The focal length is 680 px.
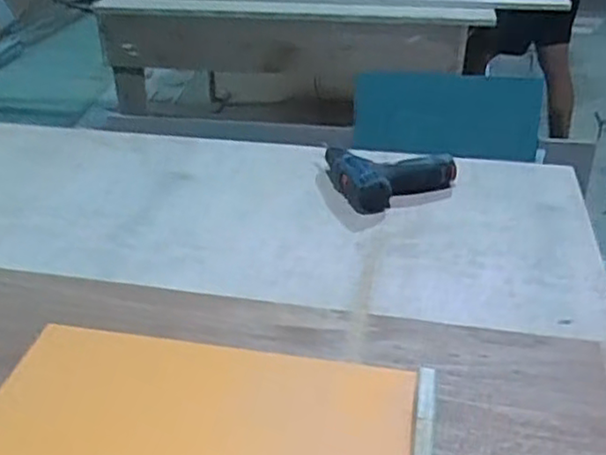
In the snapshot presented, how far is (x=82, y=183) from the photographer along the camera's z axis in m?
1.140

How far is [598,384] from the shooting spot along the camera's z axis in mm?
752

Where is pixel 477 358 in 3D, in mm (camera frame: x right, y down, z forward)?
(200, 150, 784)

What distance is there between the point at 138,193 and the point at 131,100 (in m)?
1.282

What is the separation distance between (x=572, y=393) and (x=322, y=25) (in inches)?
57.60

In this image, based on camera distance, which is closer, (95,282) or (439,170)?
(95,282)

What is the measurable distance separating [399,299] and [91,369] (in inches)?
15.28

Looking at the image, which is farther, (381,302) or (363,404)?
(381,302)

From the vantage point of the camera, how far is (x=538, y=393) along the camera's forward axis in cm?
73.6

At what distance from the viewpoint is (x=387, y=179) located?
3.477 feet

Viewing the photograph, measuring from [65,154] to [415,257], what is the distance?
2.229 feet

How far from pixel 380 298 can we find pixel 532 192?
1.223 feet

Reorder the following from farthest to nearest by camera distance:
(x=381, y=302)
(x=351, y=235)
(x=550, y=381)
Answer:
(x=351, y=235) → (x=381, y=302) → (x=550, y=381)

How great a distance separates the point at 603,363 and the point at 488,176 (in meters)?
0.425

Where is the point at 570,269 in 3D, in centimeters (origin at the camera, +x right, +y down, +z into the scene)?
(35.4, 5.5, 91.3)

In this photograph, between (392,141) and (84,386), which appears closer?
(84,386)

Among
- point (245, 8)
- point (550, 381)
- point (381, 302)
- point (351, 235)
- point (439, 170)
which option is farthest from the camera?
point (245, 8)

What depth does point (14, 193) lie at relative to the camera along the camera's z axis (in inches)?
43.66

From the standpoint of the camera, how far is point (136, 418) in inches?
26.47

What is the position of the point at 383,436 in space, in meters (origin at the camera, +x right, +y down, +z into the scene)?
(0.080, 0.207, 0.680)

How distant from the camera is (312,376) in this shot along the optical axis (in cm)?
72.7

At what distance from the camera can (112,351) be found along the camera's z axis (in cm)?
73.5

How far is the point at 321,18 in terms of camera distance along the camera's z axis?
195.9 cm
